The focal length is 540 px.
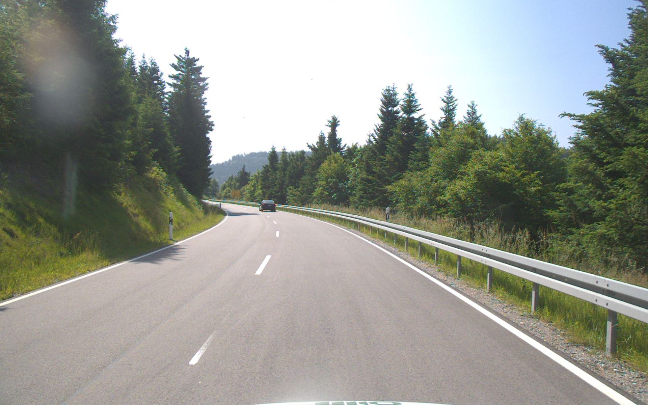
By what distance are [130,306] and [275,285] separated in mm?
2889

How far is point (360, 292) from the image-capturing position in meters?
9.35

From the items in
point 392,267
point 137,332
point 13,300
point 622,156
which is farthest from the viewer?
point 392,267

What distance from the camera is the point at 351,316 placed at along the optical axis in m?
7.32

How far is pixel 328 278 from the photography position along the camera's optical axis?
10.8 m

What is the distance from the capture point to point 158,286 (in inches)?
394

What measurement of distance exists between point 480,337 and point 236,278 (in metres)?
5.77

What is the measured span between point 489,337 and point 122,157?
20.0 meters

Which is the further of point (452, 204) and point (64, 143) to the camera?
point (452, 204)

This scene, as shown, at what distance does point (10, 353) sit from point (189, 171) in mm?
55812

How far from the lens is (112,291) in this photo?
936 cm

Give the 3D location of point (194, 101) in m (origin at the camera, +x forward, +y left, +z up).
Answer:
(62.45, 15.39, 10.64)

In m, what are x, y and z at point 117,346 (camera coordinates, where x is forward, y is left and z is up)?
(5.77, 2.24, -1.49)

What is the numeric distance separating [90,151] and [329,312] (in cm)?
1690

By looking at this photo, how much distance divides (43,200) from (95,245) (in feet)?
7.49

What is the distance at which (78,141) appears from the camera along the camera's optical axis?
68.3 feet

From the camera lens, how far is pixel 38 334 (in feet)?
21.1

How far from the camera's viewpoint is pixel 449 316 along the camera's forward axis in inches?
291

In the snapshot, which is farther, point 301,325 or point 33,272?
point 33,272

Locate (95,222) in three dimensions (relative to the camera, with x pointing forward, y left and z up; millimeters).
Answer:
(19650, 8438, -808)

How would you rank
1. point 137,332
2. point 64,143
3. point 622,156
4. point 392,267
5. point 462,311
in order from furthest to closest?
1. point 64,143
2. point 392,267
3. point 622,156
4. point 462,311
5. point 137,332

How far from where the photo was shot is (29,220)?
51.0 ft

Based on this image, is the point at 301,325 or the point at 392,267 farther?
the point at 392,267
